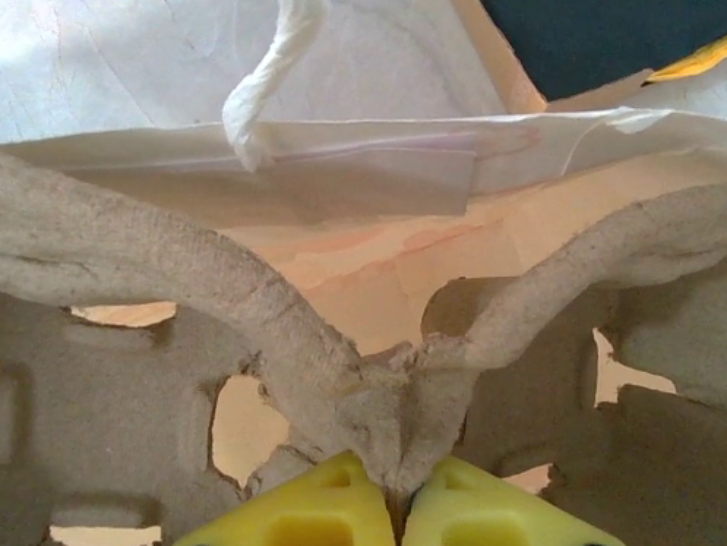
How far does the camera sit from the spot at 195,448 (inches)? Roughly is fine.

Approximately 5 in.

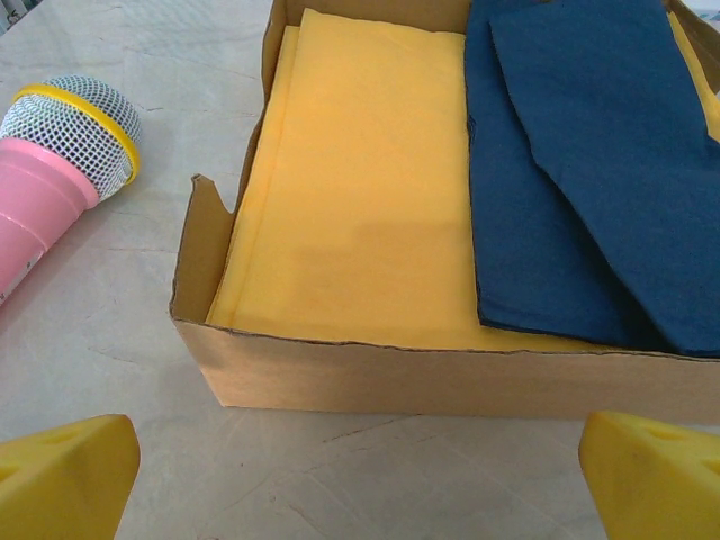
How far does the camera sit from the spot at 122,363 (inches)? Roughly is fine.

Approximately 6 in.

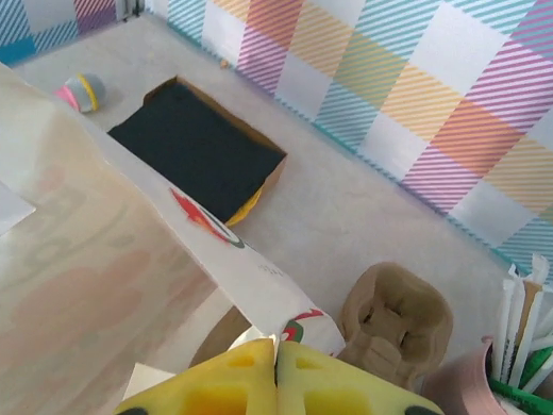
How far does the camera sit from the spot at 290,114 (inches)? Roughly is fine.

Approximately 28 in.

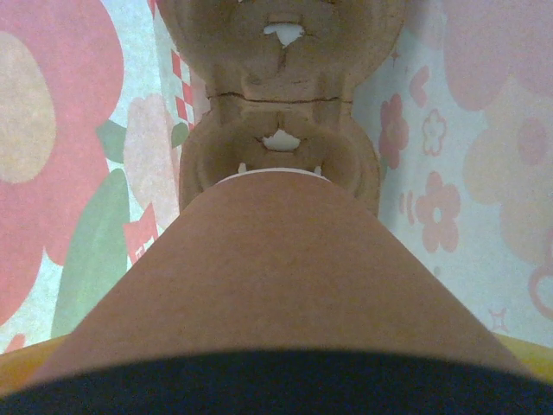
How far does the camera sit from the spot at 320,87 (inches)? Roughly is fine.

Approximately 6 in.

